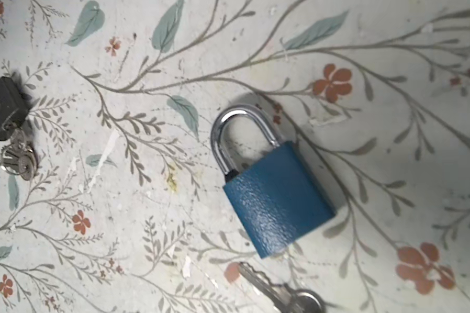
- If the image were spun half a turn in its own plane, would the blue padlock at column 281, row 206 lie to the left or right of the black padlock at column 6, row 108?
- left
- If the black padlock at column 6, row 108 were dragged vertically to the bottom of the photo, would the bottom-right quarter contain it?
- no
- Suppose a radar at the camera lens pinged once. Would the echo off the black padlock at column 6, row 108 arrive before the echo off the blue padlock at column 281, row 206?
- no
